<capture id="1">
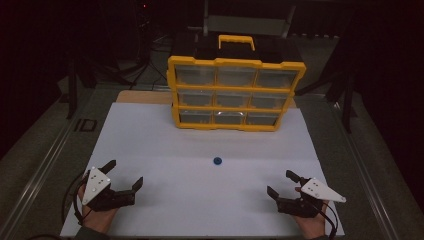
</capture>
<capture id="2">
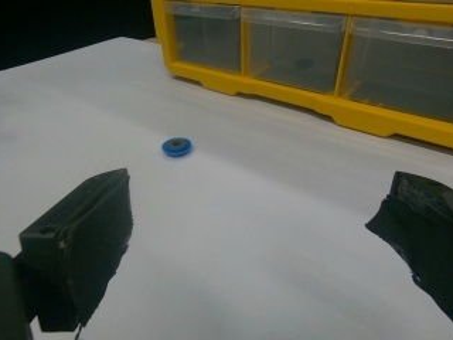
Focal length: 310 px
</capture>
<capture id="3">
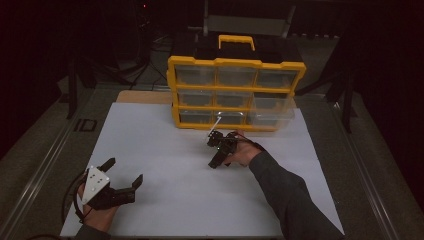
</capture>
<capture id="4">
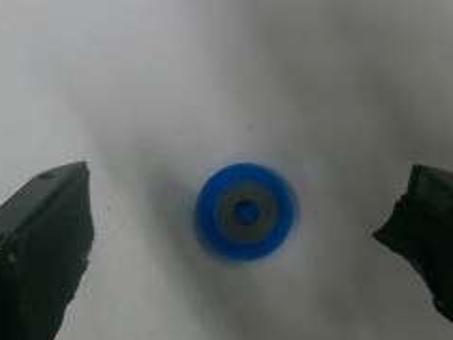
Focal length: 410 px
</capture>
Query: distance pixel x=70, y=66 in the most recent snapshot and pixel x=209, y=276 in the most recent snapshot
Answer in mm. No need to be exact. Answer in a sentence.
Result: The distance separating pixel x=70, y=66 in the most recent snapshot and pixel x=209, y=276 in the most recent snapshot is roughly 80 mm.
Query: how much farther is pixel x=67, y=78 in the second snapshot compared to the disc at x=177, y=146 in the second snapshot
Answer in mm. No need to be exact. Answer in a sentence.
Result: From the camera, pixel x=67, y=78 in the second snapshot is more distant than the disc at x=177, y=146 in the second snapshot by 182 mm.
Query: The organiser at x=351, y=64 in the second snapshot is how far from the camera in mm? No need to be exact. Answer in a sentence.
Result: Along the camera's viewing axis, the organiser at x=351, y=64 in the second snapshot is 304 mm out.
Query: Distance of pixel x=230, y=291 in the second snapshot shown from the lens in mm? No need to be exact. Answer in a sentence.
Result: Pixel x=230, y=291 in the second snapshot shown appears at a camera distance of 182 mm.
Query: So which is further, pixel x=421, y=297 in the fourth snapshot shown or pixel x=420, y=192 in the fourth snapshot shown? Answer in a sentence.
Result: Measured from the camera, the farther of pixel x=421, y=297 in the fourth snapshot shown and pixel x=420, y=192 in the fourth snapshot shown is pixel x=421, y=297 in the fourth snapshot shown.
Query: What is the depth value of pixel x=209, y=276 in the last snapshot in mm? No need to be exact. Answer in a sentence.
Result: The distance from the camera to pixel x=209, y=276 in the last snapshot is 131 mm.
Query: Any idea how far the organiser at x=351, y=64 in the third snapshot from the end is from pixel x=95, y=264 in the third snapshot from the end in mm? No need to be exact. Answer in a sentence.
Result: The direct distance between the organiser at x=351, y=64 in the third snapshot from the end and pixel x=95, y=264 in the third snapshot from the end works out to 306 mm.
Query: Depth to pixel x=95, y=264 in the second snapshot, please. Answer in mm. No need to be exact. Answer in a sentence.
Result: From where the picture was taken, pixel x=95, y=264 in the second snapshot is about 74 mm away.
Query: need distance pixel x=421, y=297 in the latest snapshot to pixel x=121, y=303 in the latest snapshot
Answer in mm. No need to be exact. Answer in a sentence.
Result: The real-world distance between pixel x=421, y=297 in the latest snapshot and pixel x=121, y=303 in the latest snapshot is approximately 97 mm.
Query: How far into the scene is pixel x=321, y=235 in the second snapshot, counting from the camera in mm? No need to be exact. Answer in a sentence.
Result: Looking through the camera, pixel x=321, y=235 in the second snapshot is about 213 mm away.
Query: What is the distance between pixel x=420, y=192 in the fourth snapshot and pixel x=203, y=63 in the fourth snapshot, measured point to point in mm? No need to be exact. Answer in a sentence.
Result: As the crow flies, pixel x=420, y=192 in the fourth snapshot to pixel x=203, y=63 in the fourth snapshot is 72 mm.
